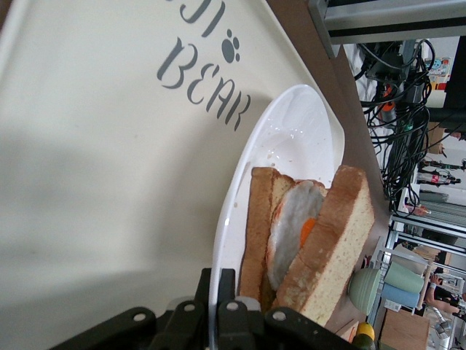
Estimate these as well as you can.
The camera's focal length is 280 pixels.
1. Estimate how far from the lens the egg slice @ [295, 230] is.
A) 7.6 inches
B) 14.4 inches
A)
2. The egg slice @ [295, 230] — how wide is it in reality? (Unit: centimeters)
2.3 centimeters
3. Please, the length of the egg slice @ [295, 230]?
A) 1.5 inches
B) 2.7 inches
B)
